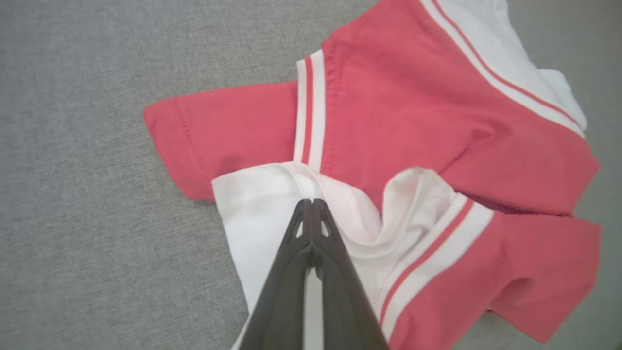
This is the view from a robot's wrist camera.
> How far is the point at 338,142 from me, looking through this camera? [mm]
Around 128 mm
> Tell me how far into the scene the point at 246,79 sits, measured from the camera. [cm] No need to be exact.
Around 14 cm
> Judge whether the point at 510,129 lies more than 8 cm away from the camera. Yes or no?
Yes
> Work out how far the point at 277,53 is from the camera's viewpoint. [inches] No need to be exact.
Around 6 in
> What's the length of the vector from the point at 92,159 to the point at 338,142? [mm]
Around 127 mm
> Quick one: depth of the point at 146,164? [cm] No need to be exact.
Around 12 cm
